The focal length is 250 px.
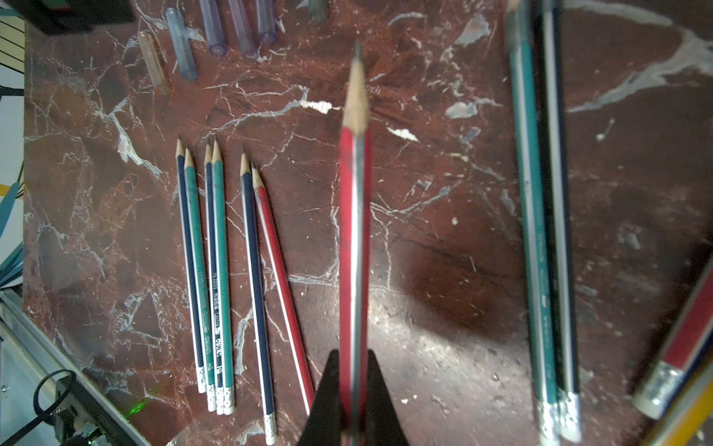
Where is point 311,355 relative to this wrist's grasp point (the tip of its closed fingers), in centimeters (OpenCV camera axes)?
(-2.5, 2.9, 6.2)

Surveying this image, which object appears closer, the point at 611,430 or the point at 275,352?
the point at 611,430

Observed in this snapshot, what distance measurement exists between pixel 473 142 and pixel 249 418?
22.3 cm

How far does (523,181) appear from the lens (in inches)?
4.05

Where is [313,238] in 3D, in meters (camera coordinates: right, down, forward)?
(-0.022, 0.010, 0.151)

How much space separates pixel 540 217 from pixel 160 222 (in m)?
0.261

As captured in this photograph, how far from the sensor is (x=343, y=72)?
13.7cm

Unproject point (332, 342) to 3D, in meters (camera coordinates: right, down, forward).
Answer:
(-0.011, 0.068, 0.150)

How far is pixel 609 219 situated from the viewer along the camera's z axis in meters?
0.097

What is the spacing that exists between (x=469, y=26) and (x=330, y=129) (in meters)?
0.078

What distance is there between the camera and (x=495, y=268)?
0.114m

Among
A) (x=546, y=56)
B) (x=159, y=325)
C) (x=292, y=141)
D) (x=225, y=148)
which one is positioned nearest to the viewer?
(x=546, y=56)

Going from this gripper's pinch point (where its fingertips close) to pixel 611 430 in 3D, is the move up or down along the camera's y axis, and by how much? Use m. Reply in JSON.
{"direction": "down", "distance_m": 0.029}

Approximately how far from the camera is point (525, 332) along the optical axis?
0.364 feet

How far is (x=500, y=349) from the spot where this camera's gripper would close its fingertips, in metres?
0.071

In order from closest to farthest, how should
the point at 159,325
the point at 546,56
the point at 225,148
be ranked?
the point at 546,56 → the point at 225,148 → the point at 159,325

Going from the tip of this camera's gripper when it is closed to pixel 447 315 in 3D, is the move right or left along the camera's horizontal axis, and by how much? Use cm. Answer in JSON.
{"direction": "right", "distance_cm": 4.7}

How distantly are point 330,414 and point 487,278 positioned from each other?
0.087 metres

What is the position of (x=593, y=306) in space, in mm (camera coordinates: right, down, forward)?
(98, 33, 101)

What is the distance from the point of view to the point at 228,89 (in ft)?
0.561

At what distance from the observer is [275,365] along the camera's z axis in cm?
16.9

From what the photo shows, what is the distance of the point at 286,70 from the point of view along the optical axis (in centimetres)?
15.2

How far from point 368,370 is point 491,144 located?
0.100 m

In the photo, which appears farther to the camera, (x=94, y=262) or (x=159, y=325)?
(x=94, y=262)

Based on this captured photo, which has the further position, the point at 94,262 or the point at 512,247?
the point at 94,262

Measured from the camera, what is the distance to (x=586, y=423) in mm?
104
